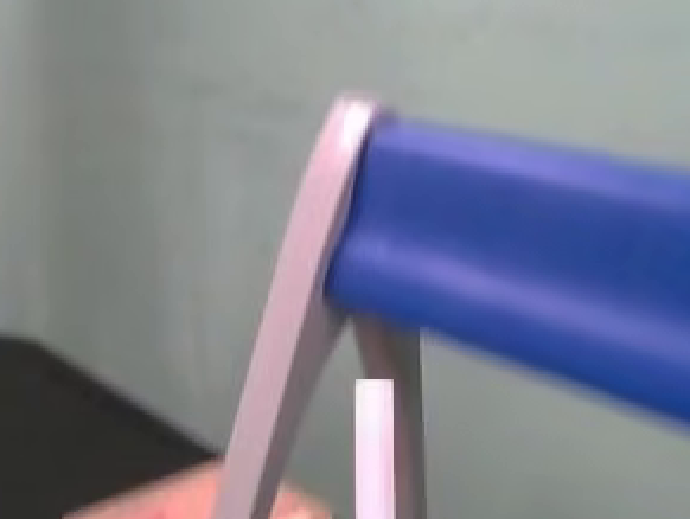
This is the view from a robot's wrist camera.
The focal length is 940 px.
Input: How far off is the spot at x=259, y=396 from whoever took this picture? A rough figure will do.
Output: 35 cm
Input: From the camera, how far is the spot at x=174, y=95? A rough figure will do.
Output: 111 cm
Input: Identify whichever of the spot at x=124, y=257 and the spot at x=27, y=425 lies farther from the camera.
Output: the spot at x=124, y=257
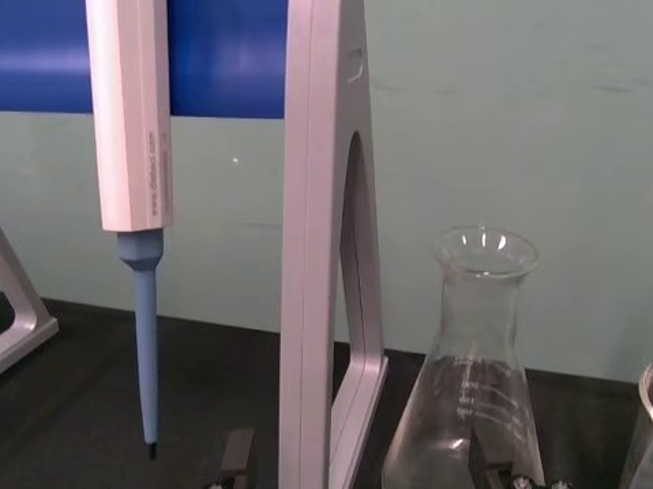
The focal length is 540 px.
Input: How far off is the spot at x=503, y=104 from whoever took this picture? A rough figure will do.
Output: 54 cm
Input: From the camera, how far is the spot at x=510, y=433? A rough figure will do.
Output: 23 cm
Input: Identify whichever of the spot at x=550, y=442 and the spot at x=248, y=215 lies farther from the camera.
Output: the spot at x=248, y=215
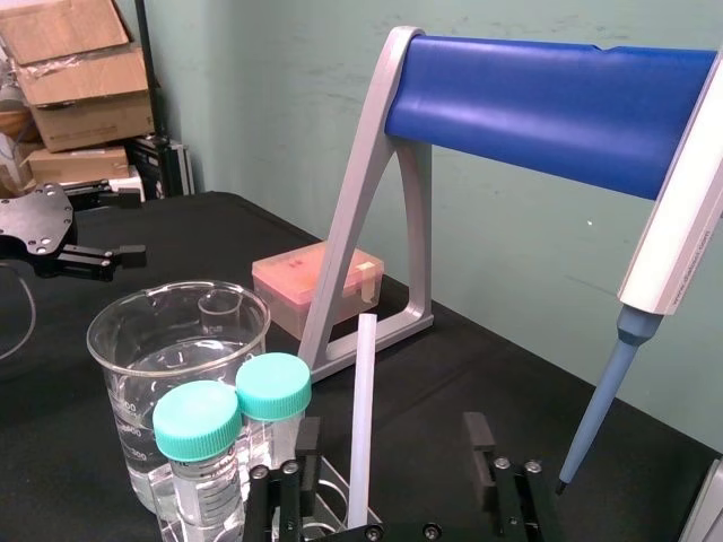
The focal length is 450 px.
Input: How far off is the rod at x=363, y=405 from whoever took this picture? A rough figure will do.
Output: 16 cm
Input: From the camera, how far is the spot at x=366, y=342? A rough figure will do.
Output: 16 cm
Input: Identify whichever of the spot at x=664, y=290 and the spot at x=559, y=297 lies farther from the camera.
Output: the spot at x=559, y=297
